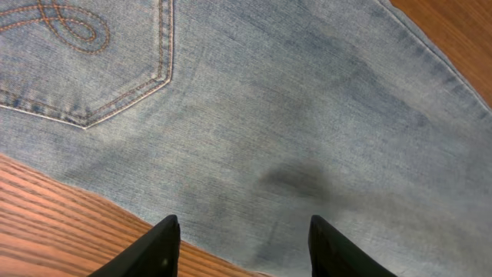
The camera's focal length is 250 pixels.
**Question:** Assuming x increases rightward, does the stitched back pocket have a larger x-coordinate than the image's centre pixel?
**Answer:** no

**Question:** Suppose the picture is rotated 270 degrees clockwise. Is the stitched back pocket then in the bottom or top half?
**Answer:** bottom

